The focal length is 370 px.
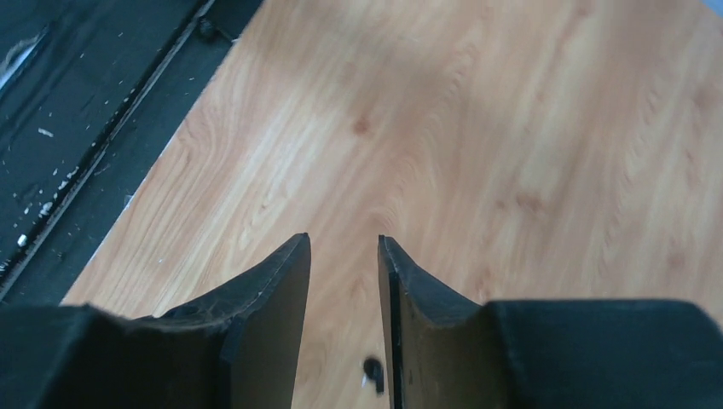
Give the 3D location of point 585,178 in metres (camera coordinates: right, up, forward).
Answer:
(0.220, 0.023, 0.351)

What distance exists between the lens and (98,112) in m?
0.249

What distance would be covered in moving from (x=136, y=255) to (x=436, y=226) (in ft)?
0.740

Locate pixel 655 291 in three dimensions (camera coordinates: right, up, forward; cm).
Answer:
(29.6, -8.9, 36.0)

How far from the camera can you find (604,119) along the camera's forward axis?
0.364 meters

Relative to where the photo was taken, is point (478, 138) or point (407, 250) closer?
point (407, 250)

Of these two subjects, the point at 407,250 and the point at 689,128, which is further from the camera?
the point at 689,128

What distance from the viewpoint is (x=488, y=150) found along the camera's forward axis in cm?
32.6

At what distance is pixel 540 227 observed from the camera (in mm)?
332

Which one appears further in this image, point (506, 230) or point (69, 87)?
point (506, 230)

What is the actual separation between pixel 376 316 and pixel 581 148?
0.842 feet

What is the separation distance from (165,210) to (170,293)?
57mm

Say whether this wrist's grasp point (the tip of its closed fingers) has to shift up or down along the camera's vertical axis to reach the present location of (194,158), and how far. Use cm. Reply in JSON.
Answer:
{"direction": "up", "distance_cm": 5.0}

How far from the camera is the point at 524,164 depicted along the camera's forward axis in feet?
1.098

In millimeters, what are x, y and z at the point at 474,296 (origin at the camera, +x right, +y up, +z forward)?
(99, -80, 309)

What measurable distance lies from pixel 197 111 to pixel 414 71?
17.9 cm

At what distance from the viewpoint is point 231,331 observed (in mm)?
62

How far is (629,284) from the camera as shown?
353 mm

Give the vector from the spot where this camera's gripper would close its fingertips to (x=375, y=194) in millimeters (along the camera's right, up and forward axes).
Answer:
(20, 24, 146)

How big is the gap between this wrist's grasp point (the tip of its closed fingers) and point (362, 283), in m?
0.144

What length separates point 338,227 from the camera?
0.285 meters

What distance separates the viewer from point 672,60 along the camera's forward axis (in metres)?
0.395

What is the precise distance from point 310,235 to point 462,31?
0.230m

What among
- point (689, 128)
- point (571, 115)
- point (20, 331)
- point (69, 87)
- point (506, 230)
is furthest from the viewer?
point (689, 128)

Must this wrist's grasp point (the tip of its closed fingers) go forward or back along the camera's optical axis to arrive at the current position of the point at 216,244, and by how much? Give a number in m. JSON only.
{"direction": "forward", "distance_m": 0.112}

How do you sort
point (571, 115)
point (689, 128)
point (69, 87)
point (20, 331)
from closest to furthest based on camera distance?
point (20, 331)
point (69, 87)
point (571, 115)
point (689, 128)

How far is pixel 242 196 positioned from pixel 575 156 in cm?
30.8
